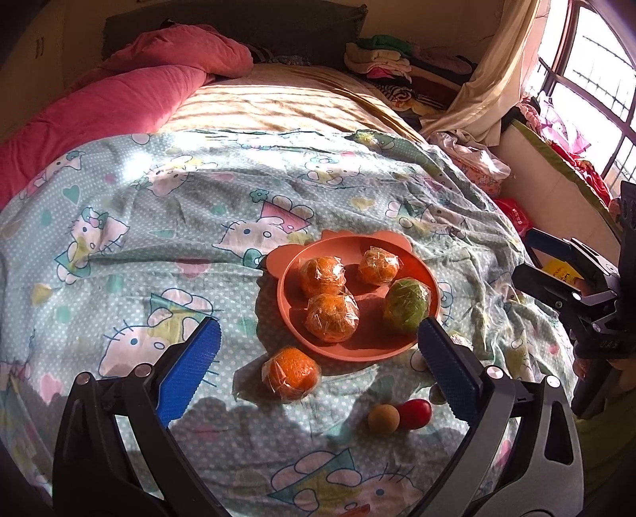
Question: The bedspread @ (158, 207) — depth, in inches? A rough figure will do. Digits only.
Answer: 10

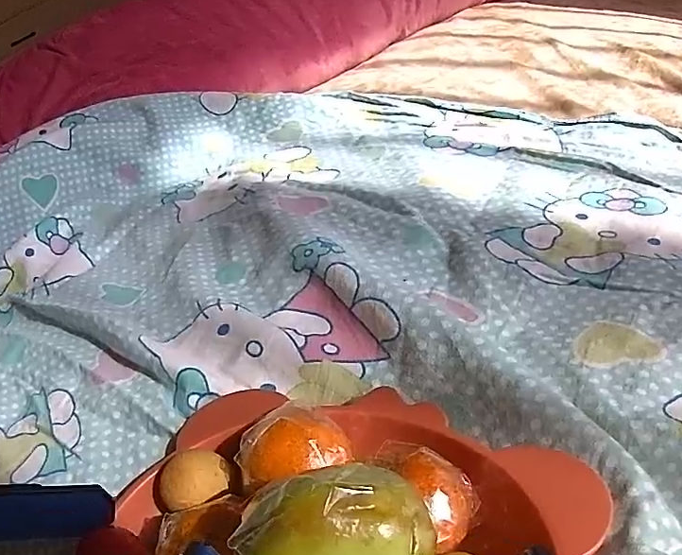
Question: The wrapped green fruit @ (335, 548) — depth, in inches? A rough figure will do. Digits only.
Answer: 5

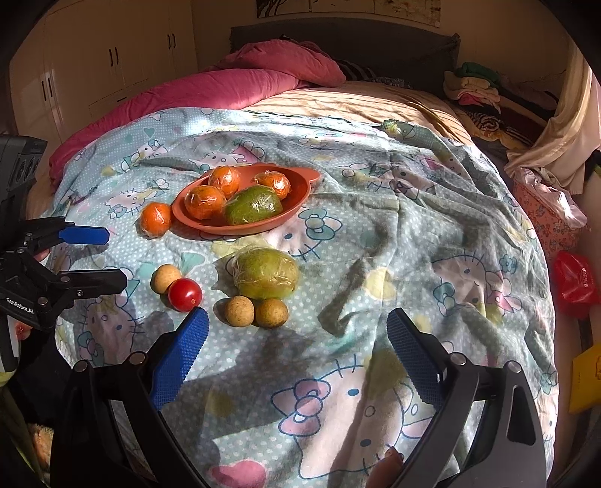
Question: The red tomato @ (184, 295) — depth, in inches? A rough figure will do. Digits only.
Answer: 6

